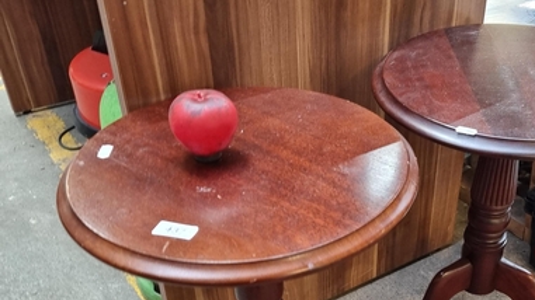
To grasp the red apple, the gripper must open about 7.6 cm.
In the real scene, the red plastic container seen at (90, 83) and the round side table seen at (243, 236) are separated by 104.7 cm, point to point.
